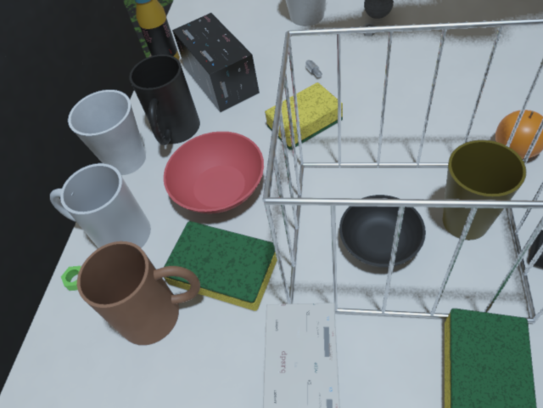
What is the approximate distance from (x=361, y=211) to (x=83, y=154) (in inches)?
27.48

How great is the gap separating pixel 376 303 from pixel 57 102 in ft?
2.432

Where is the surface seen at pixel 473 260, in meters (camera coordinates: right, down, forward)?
(0.222, 0.062, 0.523)

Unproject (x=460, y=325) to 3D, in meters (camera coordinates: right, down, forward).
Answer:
(0.178, 0.114, 0.447)

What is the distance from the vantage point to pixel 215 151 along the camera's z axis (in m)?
0.640

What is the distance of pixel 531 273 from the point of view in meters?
0.506

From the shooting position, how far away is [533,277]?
50.3 cm

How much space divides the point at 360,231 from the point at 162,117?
30.4 centimetres

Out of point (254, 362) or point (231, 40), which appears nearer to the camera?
point (254, 362)

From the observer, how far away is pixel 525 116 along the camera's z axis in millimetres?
559

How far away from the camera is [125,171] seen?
65.1cm

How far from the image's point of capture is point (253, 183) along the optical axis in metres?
0.602

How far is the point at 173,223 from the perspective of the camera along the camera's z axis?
0.600 m

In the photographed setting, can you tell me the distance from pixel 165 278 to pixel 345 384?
22.4 centimetres

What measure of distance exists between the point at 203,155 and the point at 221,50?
16.0cm

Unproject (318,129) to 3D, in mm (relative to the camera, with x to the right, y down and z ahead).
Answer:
(65, -102, 650)

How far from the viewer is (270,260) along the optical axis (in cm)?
52.2

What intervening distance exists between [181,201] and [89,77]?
594 mm

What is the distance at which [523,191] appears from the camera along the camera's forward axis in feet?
1.855
